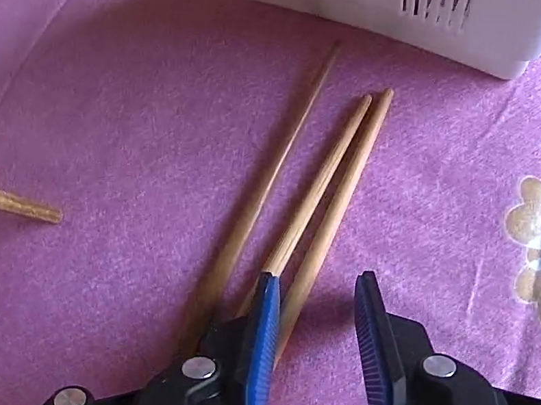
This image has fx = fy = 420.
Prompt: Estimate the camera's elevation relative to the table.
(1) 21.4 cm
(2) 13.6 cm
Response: 2

